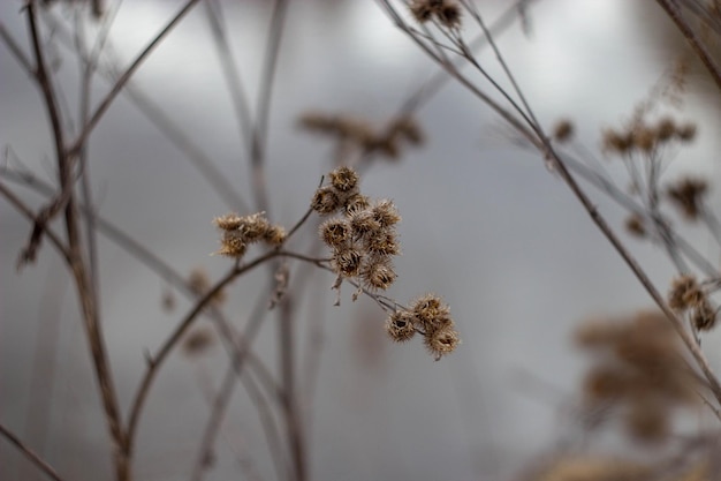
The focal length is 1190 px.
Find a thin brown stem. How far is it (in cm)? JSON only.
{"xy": [175, 340], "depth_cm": 66.6}
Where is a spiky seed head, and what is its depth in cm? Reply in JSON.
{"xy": [689, 196], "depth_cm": 78.9}
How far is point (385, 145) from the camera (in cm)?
92.2
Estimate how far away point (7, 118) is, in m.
1.134
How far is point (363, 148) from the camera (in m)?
0.943
